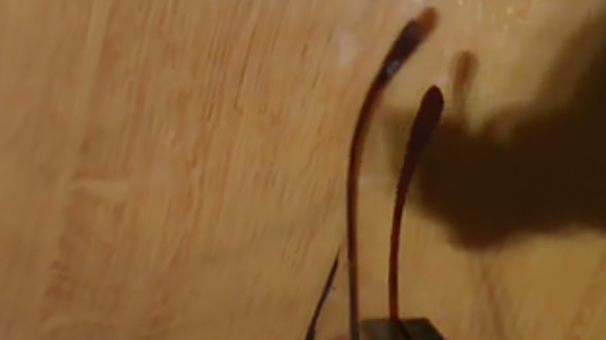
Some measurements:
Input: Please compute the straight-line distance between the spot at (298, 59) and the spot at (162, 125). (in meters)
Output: Looks like 0.057 meters.
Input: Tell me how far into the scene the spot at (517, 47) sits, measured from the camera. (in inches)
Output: It's about 10.8 inches away.
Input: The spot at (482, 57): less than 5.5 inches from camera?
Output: no
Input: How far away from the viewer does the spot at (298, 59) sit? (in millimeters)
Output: About 291 millimeters from the camera.
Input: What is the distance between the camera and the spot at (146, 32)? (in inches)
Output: 11.7 inches from the camera.
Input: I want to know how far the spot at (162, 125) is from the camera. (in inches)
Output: Looks like 12.2 inches.
